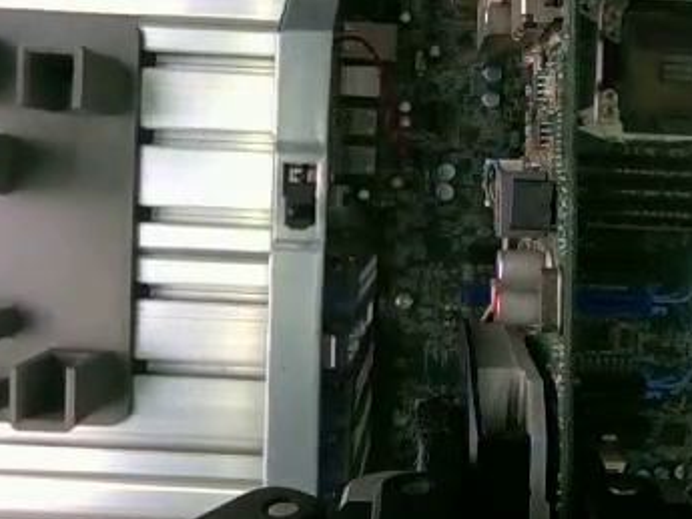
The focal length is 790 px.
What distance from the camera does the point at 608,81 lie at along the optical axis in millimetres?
366

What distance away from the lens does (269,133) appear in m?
0.410

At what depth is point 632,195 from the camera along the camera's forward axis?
371 mm

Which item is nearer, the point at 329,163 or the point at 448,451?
the point at 448,451

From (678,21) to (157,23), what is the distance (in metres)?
0.263

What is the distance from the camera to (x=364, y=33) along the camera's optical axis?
0.352 meters

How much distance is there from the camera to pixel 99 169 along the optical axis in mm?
420

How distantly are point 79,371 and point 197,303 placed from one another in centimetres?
6.4

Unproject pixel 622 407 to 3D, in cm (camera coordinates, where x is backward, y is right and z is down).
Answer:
(-38.3, 13.7, 7.4)

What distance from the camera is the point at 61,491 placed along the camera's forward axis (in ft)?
1.466

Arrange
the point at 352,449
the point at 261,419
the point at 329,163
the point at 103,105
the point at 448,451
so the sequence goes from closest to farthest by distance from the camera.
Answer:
the point at 448,451
the point at 329,163
the point at 352,449
the point at 103,105
the point at 261,419

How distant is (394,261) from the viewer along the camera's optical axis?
391 millimetres

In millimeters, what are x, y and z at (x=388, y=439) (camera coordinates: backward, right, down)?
(-399, 22, 89)

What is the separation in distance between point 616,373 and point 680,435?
0.148ft

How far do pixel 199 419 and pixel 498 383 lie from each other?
32.2 centimetres

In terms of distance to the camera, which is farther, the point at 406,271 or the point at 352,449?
the point at 406,271

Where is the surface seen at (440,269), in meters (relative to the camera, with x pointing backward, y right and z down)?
(-0.389, 0.047, 0.005)

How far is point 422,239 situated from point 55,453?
8.87 inches

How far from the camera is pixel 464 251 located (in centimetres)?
38.6

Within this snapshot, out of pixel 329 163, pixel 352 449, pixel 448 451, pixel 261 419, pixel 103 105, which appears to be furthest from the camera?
pixel 261 419

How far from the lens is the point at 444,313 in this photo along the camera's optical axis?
1.281 feet

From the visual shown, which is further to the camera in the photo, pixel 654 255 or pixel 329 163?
pixel 654 255

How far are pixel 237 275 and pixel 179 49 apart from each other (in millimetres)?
120
